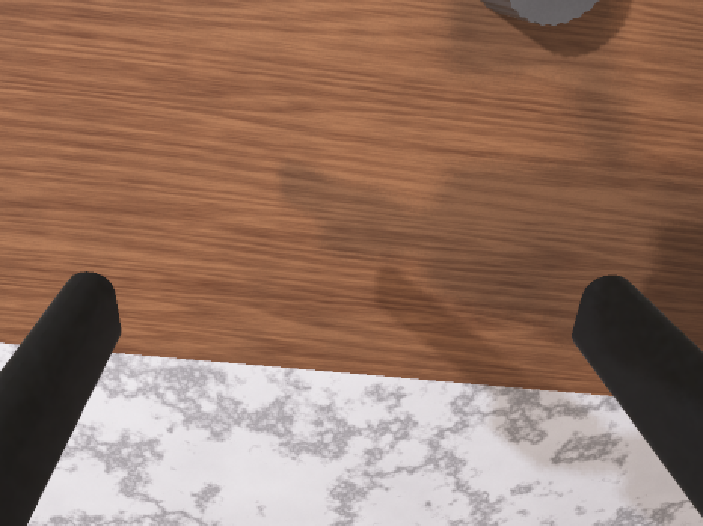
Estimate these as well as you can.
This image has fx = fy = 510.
> In the gripper's own coordinates, how far up or down is the point at [394, 481] from its approach axis?
down by 22.3 cm
> Which way should I jog the tool to line it up with the point at [394, 481], left or right?
right
> how much further forward from the fingertips to the point at [394, 481]
12.7 cm
